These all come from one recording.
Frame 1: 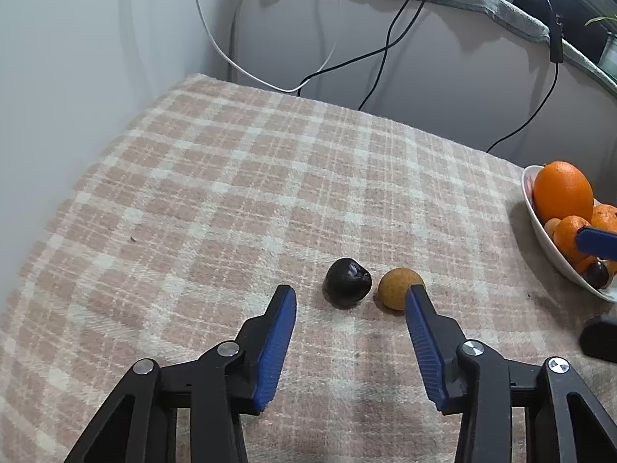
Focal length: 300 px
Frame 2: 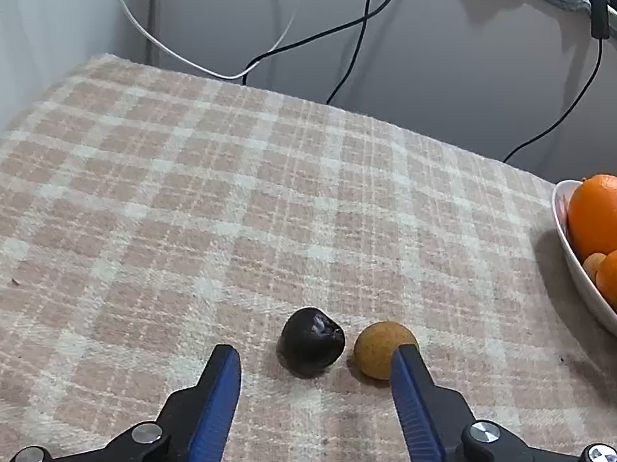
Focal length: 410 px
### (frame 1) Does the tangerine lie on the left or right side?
right

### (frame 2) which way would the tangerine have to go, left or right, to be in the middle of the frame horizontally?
left

